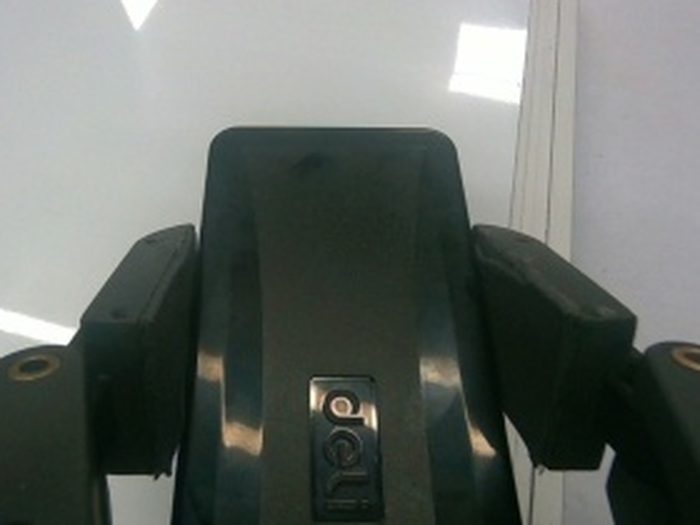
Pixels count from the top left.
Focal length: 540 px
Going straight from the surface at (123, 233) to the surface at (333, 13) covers 129 mm.
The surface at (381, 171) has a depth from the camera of 103 mm.
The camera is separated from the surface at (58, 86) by 200 mm.
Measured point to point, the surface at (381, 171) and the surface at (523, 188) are 86 mm apart.
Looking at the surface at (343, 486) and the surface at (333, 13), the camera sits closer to the surface at (343, 486).
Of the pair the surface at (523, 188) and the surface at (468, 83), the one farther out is the surface at (468, 83).
